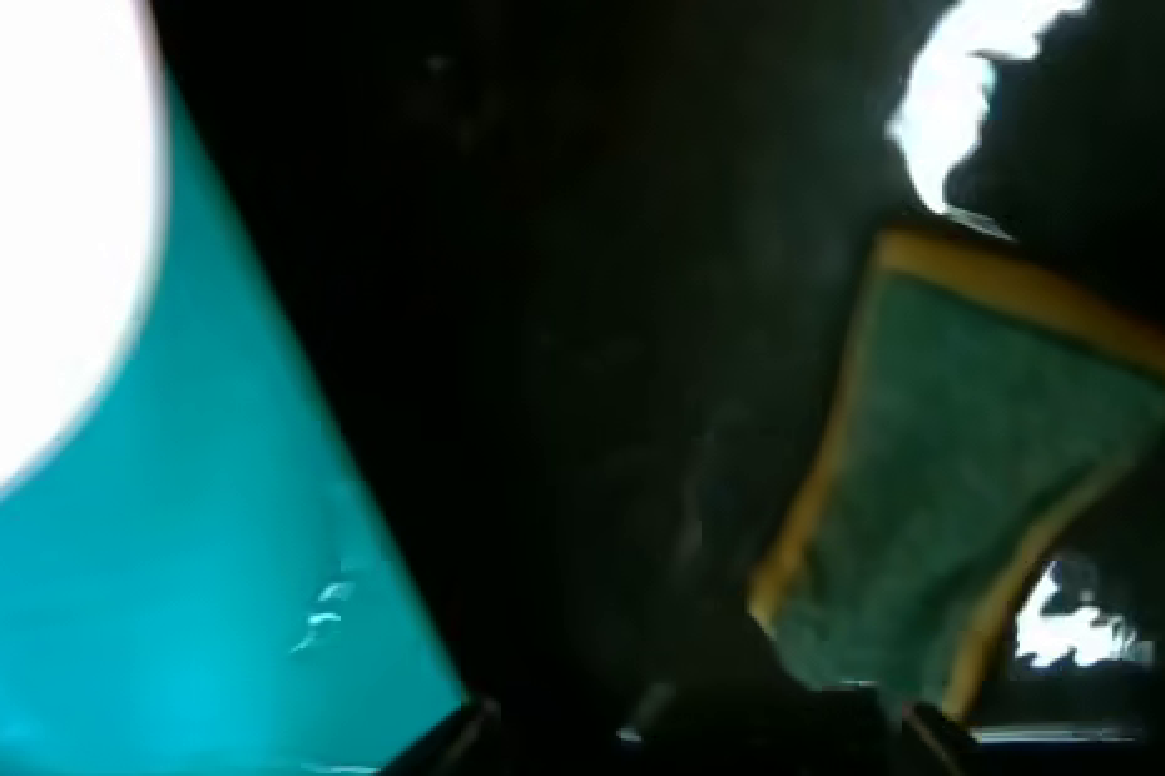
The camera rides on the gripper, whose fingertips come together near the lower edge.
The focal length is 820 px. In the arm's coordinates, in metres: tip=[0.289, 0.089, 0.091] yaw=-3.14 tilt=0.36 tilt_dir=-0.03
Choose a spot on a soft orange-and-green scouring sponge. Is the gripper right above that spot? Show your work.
Soft orange-and-green scouring sponge: pixel (1010, 389)
Going straight down, the gripper lands at: (833, 476)
Error right in the picture ≈ 0.030 m
Error up in the picture ≈ 0.024 m
Picture right, in the arm's axes = (cos(yaw), sin(yaw)) = (cos(-3.14), sin(-3.14)) = (-1.000, -0.002)
Picture up, in the arm's axes = (-sin(yaw), cos(yaw)) = (0.002, -1.000)
Move = error right * picture right + error up * picture up = 0.030 * (-1.000, -0.002) + 0.024 * (0.002, -1.000) = (-0.030, -0.024) m
Target = tip + move = (0.289, 0.089) + (-0.030, -0.024) = (0.259, 0.065) m
Length of the move = sqrt((-0.030)^2 + (-0.024)^2) = 0.038 m
Lined up (within 0.02 m)? 0.038 >= 0.02, so no
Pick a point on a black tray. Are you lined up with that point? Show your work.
Black tray: pixel (697, 767)
Going straight down, the gripper lands at: (833, 476)
Error right in the picture ≈ -0.032 m
Error up in the picture ≈ -0.102 m
Picture right, in the arm's axes = (cos(yaw), sin(yaw)) = (cos(-3.14), sin(-3.14)) = (-1.000, -0.002)
Picture up, in the arm's axes = (-sin(yaw), cos(yaw)) = (0.002, -1.000)
Move = error right * picture right + error up * picture up = -0.032 * (-1.000, -0.002) + (-0.102) * (0.002, -1.000) = (0.032, 0.102) m
Target = tip + move = (0.289, 0.089) + (0.032, 0.102) = (0.321, 0.191) m
Length of the move = sqrt(0.032^2 + 0.102^2) = 0.107 m
Lined up (within 0.02 m)? 0.107 >= 0.02, so no
